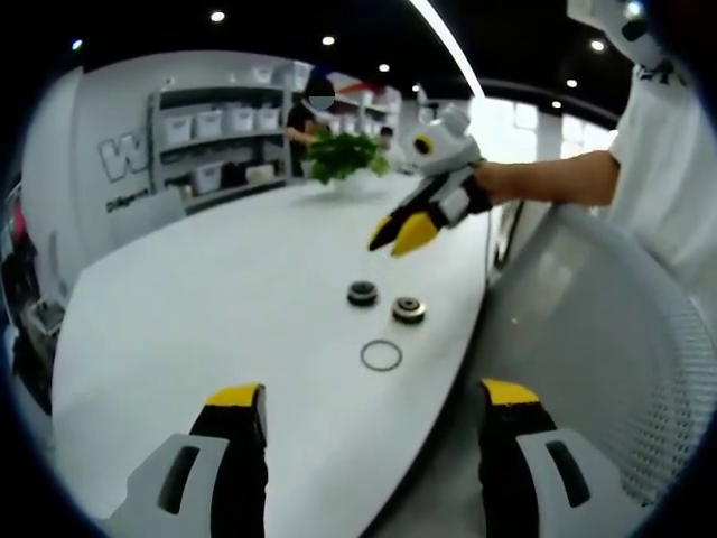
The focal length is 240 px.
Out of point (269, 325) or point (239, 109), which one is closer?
point (269, 325)

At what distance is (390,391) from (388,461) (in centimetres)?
7.2

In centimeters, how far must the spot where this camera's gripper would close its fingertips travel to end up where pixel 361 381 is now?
11.3

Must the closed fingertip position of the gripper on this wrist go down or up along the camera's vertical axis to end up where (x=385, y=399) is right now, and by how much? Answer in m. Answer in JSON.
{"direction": "down", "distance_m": 0.058}

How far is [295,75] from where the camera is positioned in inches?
74.74

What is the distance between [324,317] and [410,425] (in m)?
0.175

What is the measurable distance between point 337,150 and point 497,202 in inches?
27.74

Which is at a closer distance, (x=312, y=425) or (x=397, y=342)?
(x=312, y=425)

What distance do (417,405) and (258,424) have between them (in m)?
0.160

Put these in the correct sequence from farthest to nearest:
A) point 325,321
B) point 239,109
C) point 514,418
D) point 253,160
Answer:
point 253,160 → point 239,109 → point 325,321 → point 514,418

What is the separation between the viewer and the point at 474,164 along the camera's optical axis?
0.248 metres

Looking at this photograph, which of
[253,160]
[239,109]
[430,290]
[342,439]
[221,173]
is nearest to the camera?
[342,439]

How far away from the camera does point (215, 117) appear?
1.451m

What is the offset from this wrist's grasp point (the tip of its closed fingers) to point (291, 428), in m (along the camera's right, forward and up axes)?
(-0.068, 0.054, -0.076)

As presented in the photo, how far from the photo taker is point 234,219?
29.36 inches

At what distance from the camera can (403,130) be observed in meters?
4.582

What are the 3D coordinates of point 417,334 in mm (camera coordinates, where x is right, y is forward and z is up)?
(62, 278, -72)

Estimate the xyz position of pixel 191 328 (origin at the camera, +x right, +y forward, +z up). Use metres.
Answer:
(-0.250, 0.266, -0.077)

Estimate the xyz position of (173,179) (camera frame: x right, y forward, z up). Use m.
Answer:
(-2.010, 1.715, 0.990)

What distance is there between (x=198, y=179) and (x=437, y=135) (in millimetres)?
2395

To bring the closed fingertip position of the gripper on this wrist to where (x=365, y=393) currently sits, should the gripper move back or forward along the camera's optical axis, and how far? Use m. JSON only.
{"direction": "forward", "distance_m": 0.091}

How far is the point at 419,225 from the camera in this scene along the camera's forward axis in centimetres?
22.2

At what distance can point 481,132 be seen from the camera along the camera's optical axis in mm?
3948

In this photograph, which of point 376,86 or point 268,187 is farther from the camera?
point 376,86

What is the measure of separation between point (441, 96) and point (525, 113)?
1927mm

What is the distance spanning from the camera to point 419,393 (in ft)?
0.671

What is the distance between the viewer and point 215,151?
1.995m
